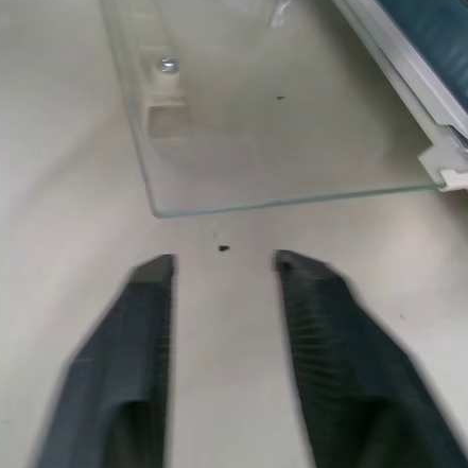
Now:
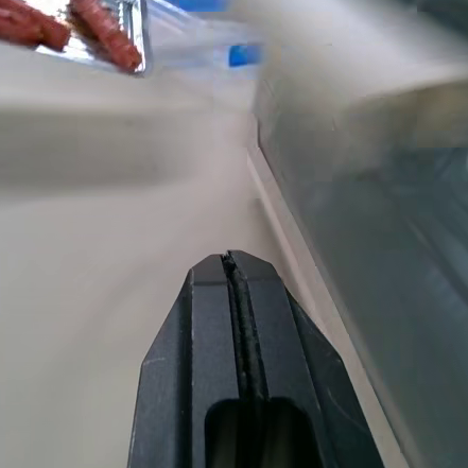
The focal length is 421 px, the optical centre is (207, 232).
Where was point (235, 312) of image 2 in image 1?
on the gripper
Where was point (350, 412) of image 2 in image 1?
on the gripper
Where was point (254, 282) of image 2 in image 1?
on the gripper
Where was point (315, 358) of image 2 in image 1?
on the gripper
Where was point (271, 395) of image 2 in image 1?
on the gripper
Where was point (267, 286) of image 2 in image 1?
on the gripper
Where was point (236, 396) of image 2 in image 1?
on the gripper
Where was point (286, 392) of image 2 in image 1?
on the gripper
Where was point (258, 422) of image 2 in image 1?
on the gripper
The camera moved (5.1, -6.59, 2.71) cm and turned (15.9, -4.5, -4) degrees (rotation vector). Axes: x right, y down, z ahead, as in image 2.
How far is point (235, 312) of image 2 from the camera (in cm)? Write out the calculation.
Match in image 1: it moves with the camera, so can't triangulate
Depth ≈ 7.1 cm
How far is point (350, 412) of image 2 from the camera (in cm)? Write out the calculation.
Match in image 1: it moves with the camera, so can't triangulate
Depth ≈ 5.9 cm
